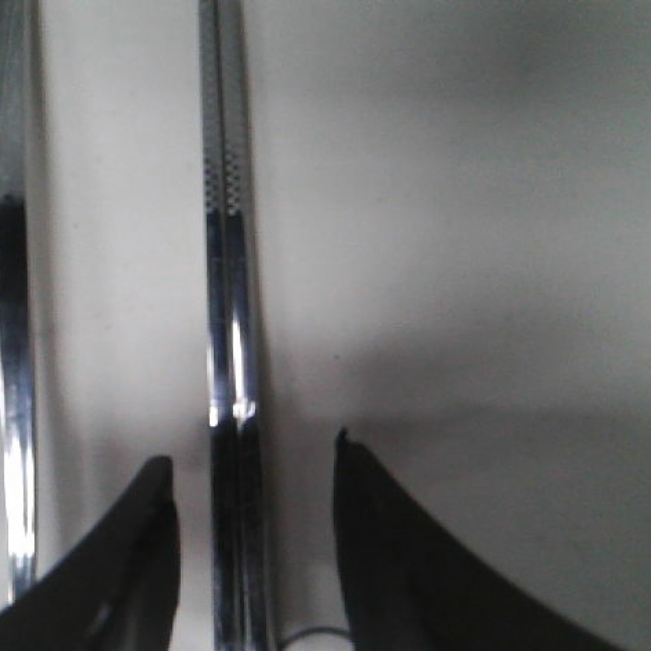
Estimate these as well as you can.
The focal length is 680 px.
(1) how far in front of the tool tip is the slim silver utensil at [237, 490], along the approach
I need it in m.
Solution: ~0.015 m.
